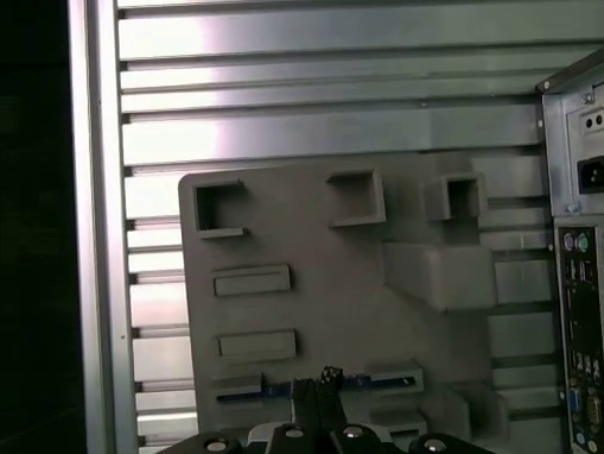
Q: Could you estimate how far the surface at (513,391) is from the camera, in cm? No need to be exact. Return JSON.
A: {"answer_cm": 36}
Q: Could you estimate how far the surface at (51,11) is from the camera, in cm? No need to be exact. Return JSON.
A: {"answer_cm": 111}
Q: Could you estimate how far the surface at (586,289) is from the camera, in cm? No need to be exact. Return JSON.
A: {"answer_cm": 32}
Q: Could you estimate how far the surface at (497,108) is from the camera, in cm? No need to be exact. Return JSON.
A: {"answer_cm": 36}
